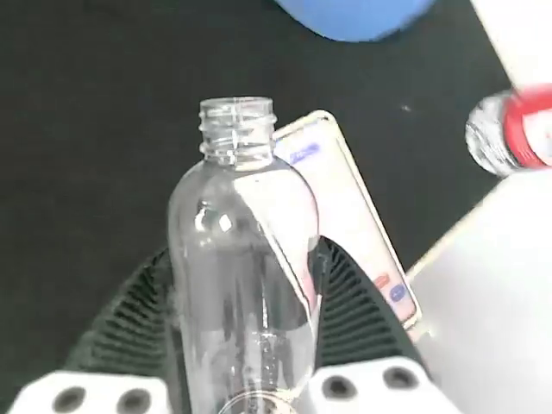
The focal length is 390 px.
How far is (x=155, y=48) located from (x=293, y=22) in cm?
9.3

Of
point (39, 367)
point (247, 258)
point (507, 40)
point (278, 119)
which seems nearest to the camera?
point (247, 258)

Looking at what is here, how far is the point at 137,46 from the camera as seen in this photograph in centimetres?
22.4

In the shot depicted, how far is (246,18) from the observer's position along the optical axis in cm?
24.8

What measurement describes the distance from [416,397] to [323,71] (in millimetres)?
230

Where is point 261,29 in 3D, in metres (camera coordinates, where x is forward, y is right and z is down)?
(0.251, -0.006, -0.111)

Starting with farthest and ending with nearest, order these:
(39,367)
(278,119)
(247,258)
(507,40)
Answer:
1. (507,40)
2. (278,119)
3. (39,367)
4. (247,258)

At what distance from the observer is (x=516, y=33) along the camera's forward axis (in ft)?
1.12

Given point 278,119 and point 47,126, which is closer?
point 47,126

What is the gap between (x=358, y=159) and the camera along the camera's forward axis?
10.87 inches

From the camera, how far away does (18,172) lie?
0.664 feet

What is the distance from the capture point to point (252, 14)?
0.818ft

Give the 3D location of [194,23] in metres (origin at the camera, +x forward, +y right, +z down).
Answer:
(0.236, -0.046, -0.108)

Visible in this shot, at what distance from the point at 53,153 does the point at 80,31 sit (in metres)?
0.07

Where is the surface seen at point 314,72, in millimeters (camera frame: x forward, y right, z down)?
(264, 29, -88)

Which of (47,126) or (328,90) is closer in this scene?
(47,126)

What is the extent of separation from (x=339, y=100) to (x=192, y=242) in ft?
0.63

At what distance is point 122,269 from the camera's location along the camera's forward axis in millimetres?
219

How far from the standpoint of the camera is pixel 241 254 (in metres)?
0.11

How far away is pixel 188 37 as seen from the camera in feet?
0.77

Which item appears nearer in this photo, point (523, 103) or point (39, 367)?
point (39, 367)

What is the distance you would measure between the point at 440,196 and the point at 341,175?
91mm

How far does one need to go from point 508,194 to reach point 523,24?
15.8 centimetres
